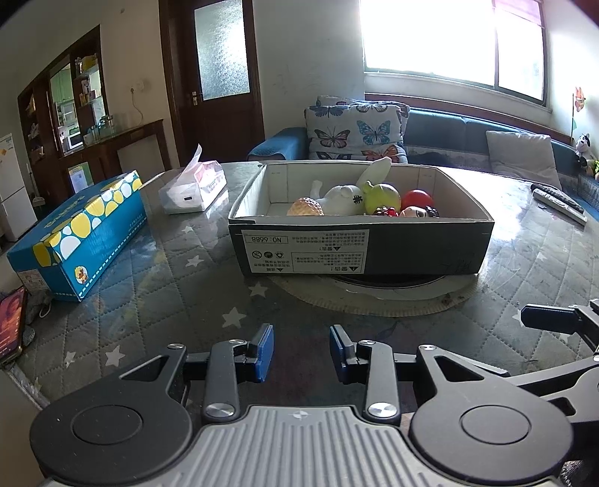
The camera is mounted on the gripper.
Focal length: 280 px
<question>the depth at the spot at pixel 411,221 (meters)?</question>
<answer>0.241</answer>
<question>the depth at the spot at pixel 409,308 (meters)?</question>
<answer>0.247</answer>
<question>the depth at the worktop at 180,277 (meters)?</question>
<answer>0.305</answer>
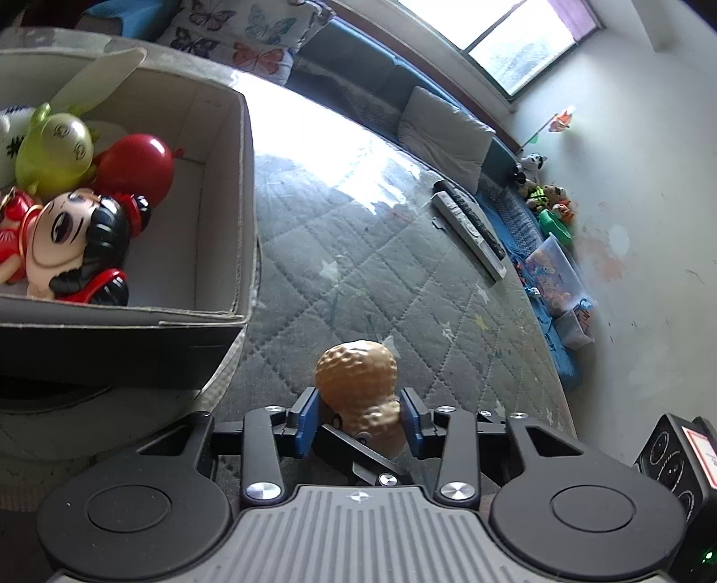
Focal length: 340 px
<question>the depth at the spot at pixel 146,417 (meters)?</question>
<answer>0.122</answer>
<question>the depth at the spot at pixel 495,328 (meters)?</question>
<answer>0.378</answer>
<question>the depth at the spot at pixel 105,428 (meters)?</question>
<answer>0.107</answer>
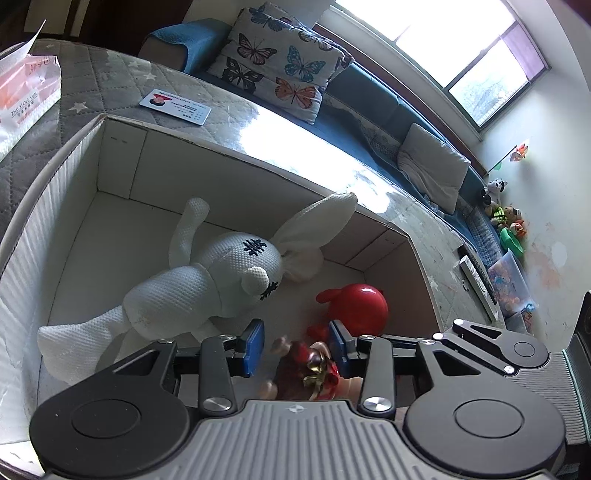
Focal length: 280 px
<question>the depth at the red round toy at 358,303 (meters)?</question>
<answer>0.197</answer>
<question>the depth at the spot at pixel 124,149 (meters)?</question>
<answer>0.140</answer>
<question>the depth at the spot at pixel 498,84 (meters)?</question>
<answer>1.812</answer>
